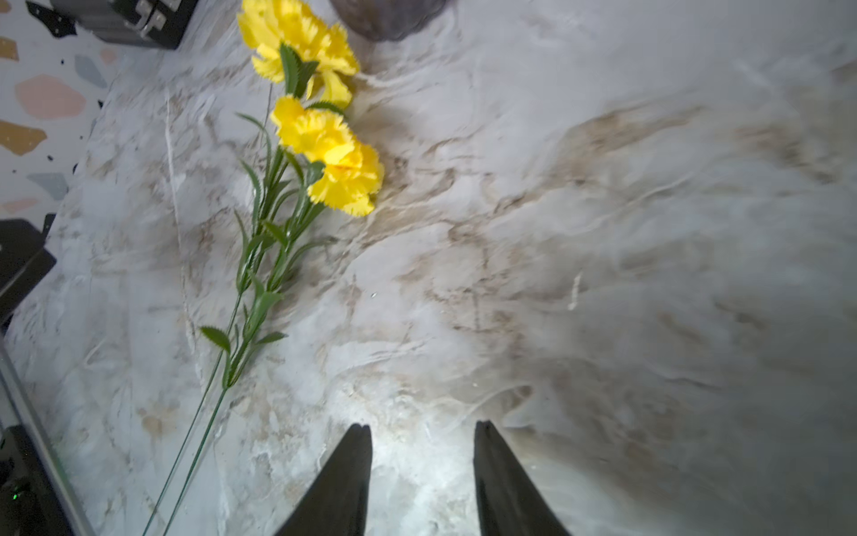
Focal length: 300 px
Q1. How far above or below the gripper's pointing line does the yellow flower at [317, 135] sit in the in-hand camera?
A1. up by 0.075 metres

Q2. Is the yellow flower at [317, 135] still farther away than 0.18 metres along the line the tool tip is pointing?
A2. no

Q3. From the jaws, how far left or right is the yellow flower at [317, 135]?
A3. left by 0.056 metres

